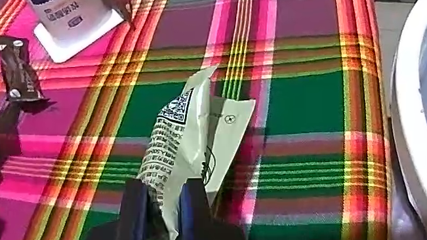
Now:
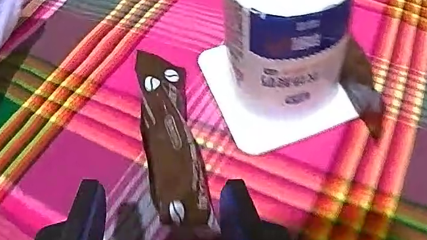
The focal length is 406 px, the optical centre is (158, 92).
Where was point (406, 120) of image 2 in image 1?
[155, 10]
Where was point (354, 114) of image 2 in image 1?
[121, 20]
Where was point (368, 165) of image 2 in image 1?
[129, 41]
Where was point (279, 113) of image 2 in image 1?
[70, 35]
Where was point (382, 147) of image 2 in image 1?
[138, 29]
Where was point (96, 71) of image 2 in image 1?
out of view
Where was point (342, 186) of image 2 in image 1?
[113, 57]
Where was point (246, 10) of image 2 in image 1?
out of view
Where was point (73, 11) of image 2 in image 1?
out of view
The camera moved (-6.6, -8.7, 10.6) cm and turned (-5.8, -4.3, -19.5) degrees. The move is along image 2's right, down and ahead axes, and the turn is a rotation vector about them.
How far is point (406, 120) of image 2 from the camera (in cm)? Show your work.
Match in image 1: (155, 10)
Lens distortion: too large to triangulate
Depth by eye ≈ 15.1 cm
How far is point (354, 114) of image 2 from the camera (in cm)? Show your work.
Match in image 1: (121, 20)
Lens distortion: too large to triangulate
Depth by eye ≈ 15.8 cm
